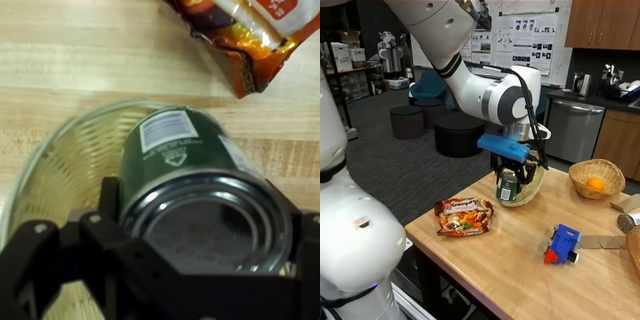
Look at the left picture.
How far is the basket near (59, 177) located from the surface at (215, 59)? Around 12.0 cm.
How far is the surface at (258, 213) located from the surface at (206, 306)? Around 6.4 cm.
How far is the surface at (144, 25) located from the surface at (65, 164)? Around 9.6 cm.
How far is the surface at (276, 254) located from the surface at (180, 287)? Around 7.1 cm.
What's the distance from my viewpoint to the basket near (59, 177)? Around 19.1 cm.
